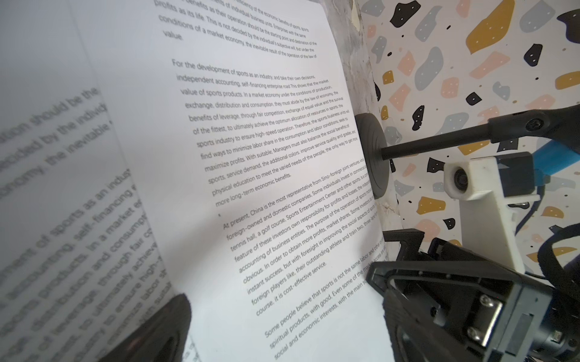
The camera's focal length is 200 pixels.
<question>Looking at this photo, what's the depth of the black round-based stand @ (373,157)? Roughly is fine.</question>
<answer>26 centimeters</answer>
<question>Distance, the black round-based stand @ (373,157) to the spot at pixel (410,49)? Roughly is fine.</question>
<answer>25 centimeters</answer>
<question>the spot at pixel (404,27) further than 20 centimeters from cam
Write 1 for yes and 0 for no.</question>
<answer>1</answer>
<question>what's the real distance the spot at pixel (505,92) to the spot at pixel (404,27)
Roughly is fine.</question>
<answer>19 centimeters</answer>
